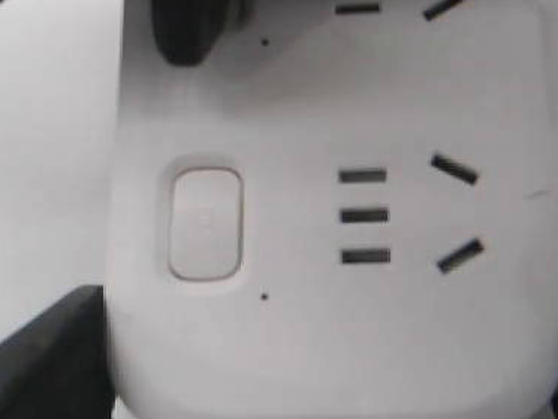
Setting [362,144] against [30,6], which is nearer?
[362,144]

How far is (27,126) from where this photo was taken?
153mm

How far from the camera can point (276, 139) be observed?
113mm

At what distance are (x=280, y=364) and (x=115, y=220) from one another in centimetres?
3.3

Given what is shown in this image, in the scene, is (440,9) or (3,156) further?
(3,156)

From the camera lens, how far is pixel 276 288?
108mm

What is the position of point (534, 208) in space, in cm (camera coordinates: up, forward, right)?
(0.0, 10.5, 3.7)

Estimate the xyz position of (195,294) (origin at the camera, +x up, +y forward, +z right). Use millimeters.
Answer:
(-12, 109, -12)

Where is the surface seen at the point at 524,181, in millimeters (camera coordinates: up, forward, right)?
(4, 106, 36)

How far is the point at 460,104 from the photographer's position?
0.362ft

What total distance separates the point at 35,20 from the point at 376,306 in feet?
0.327

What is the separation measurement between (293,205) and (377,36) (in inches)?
1.21

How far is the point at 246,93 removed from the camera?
0.381 feet

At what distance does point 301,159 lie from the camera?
112 mm

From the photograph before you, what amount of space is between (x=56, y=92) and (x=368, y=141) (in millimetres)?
74

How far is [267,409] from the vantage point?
10.4cm

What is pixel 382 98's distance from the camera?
4.44 inches

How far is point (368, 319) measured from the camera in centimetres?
10.4

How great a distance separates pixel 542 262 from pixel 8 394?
0.071 m

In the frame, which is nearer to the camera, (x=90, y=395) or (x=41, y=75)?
(x=90, y=395)

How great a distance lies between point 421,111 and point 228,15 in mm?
36
